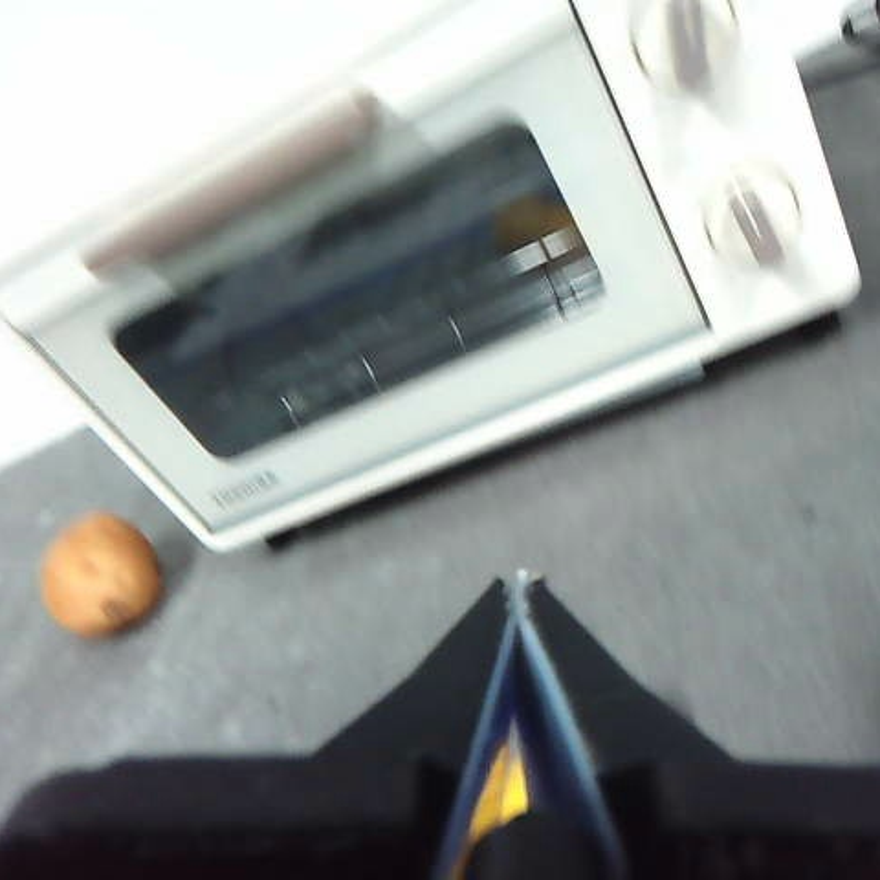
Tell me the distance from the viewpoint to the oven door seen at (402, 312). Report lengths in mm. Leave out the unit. 375
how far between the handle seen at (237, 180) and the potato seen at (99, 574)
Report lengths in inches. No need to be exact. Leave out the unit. 11
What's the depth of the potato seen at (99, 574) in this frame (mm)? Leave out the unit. 477
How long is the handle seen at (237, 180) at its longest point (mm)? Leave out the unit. 133
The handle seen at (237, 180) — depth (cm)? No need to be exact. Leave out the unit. 32
